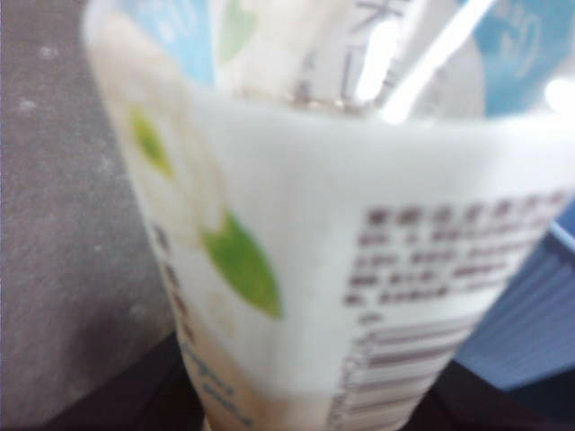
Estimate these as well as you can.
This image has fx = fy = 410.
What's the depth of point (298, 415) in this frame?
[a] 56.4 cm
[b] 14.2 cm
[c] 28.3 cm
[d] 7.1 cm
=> [d] 7.1 cm
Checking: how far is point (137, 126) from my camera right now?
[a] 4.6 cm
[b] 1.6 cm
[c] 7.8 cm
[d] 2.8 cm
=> [c] 7.8 cm
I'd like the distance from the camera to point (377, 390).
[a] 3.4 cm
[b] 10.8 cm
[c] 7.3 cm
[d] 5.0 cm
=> [c] 7.3 cm
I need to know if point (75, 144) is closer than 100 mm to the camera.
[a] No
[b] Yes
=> [a] No
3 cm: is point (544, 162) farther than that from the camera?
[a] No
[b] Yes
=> [b] Yes
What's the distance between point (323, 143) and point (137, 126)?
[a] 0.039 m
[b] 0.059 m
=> [a] 0.039 m
